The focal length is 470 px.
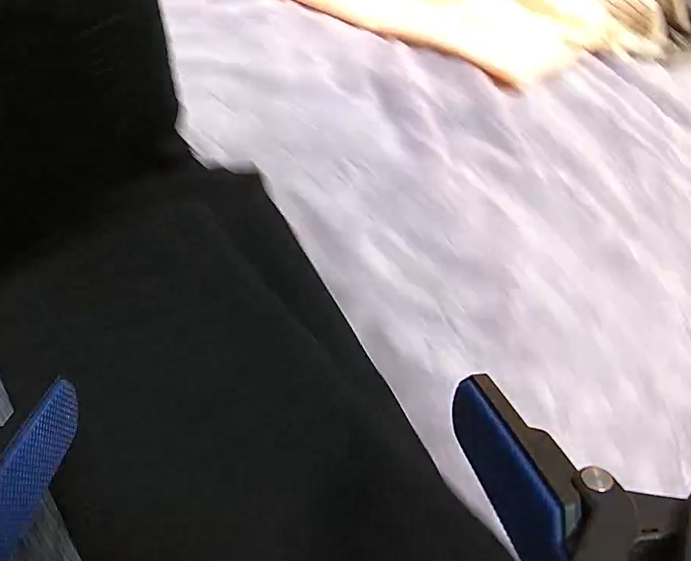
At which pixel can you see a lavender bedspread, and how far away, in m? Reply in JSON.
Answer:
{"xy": [582, 261], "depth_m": 0.325}

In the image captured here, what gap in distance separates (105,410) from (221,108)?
244 mm

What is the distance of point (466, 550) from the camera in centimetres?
18.9

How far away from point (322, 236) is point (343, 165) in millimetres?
67

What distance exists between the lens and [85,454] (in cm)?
16.5

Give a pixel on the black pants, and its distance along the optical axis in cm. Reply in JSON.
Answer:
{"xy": [151, 339], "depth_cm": 19.7}

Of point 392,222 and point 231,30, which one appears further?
point 231,30

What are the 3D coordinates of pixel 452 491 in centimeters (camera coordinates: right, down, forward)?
(5.4, 10.0, 20.6)

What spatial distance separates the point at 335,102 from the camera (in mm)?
363

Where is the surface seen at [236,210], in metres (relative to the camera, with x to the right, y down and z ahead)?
(-0.059, -0.038, 0.252)

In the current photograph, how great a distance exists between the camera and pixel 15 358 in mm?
175

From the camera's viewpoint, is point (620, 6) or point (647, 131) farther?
point (620, 6)

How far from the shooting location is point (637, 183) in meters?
0.39

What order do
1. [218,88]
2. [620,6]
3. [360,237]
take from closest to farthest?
1. [360,237]
2. [218,88]
3. [620,6]

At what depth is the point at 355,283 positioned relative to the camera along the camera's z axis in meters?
0.27

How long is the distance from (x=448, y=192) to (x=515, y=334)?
113 millimetres

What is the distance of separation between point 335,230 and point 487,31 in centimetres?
34.2

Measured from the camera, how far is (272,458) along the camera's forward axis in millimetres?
188

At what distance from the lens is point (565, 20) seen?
52.3cm
